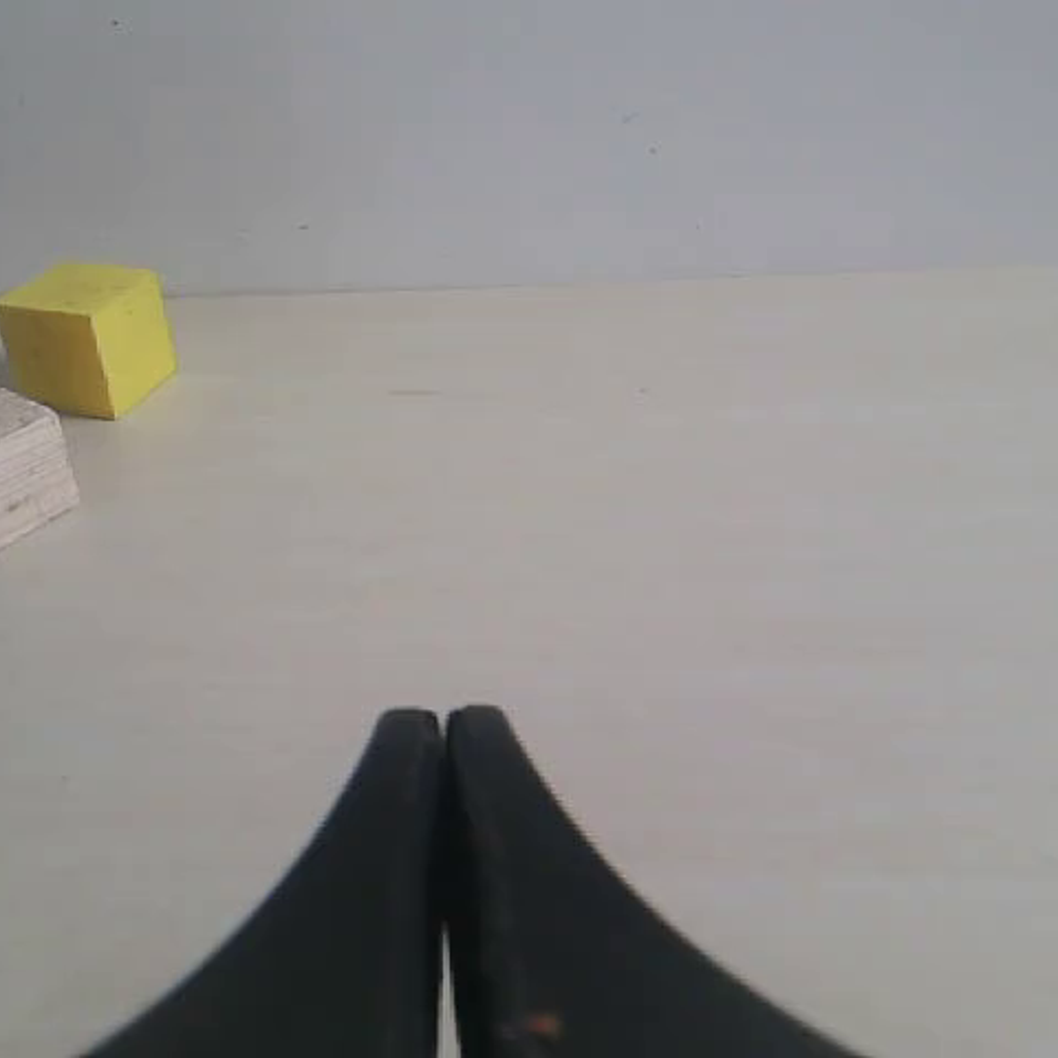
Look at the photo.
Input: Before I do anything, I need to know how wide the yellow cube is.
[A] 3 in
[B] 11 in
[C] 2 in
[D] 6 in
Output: A
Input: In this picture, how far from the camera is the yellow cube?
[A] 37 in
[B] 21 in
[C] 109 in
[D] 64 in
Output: B
